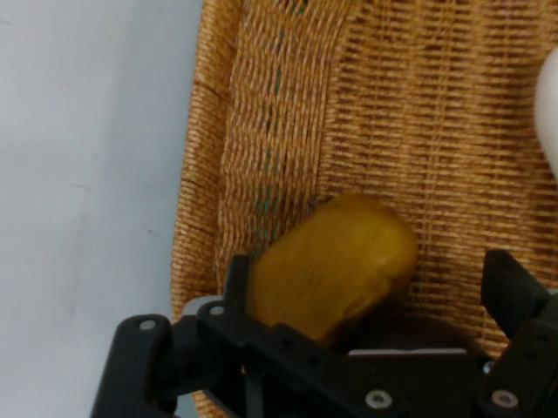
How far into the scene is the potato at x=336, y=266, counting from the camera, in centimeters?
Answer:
Around 22.3 centimeters.
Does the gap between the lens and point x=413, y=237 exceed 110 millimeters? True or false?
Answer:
true
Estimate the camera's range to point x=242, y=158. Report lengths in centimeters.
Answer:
That's 26.9 centimeters.
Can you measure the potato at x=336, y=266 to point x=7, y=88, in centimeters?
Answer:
roughly 27.3 centimeters
